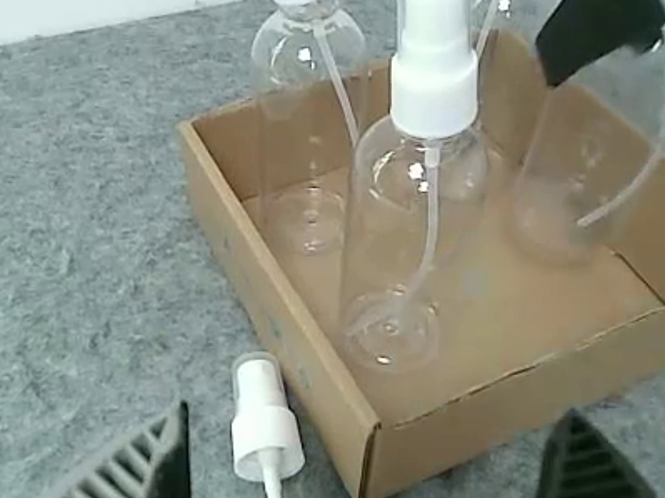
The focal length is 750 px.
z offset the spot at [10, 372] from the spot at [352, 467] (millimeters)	55
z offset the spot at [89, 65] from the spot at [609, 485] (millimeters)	361
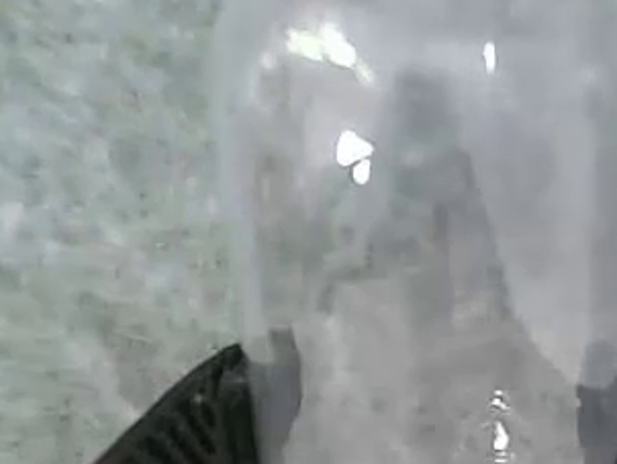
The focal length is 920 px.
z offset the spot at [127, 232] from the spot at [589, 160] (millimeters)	24
